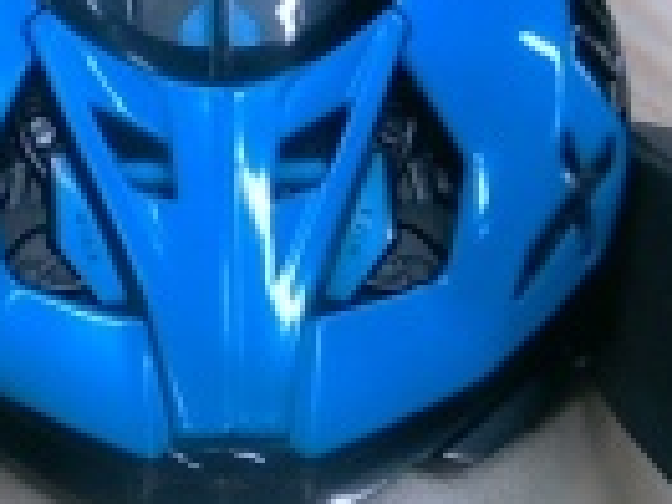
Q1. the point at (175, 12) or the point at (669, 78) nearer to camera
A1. the point at (175, 12)

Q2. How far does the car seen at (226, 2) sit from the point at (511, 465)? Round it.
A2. 2 inches

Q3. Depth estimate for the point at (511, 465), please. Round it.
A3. 4 inches

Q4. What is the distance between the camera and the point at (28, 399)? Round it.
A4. 3 inches

